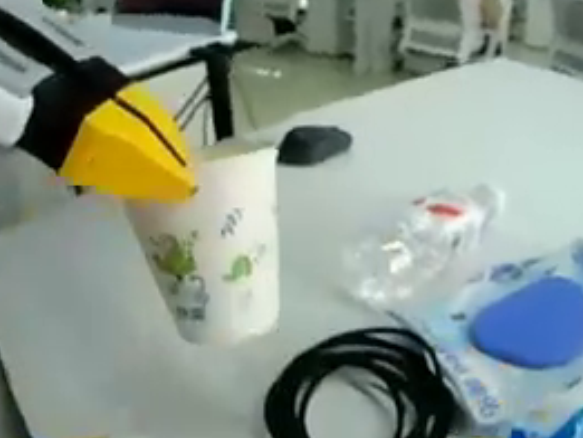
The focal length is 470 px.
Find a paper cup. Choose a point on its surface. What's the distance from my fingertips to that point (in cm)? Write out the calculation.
Where the fingertips would meet: at (320, 416), depth ≈ 12.8 cm
Paper cup: at (208, 246), depth ≈ 18.6 cm
Forward = object depth − fingertip depth = 18.6 − 12.8 = 5.8 cm
Right of the fingertips ≈ -4.0 cm
Down from the fingertips ≈ -4.6 cm
Straight-line distance = √(forward² + right² + down²) = √(5.8² + (-4.0)² + (-4.6)²) = 8.4 cm
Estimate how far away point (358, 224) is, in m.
0.441
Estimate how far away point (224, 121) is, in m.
0.765
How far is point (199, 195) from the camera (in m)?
0.177
